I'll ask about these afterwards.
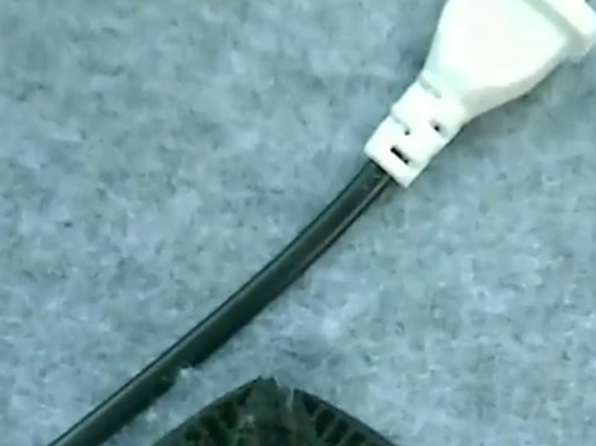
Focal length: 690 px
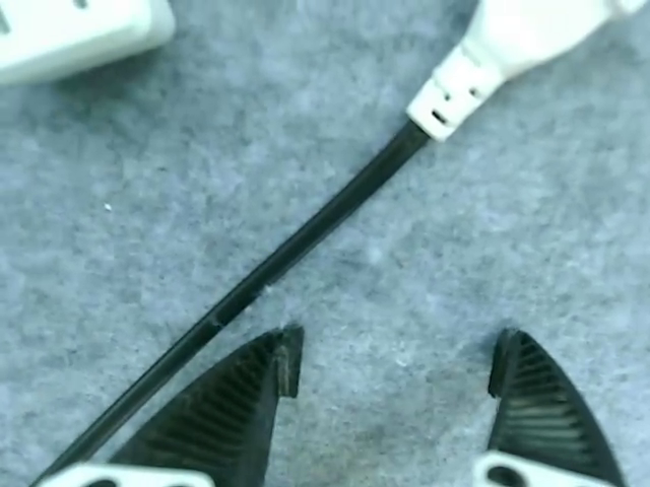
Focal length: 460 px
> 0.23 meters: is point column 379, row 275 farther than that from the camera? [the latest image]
no
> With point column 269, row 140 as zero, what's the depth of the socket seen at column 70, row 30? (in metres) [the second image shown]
-0.026 meters
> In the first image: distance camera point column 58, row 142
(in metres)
0.137 meters
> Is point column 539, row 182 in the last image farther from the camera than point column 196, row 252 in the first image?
no
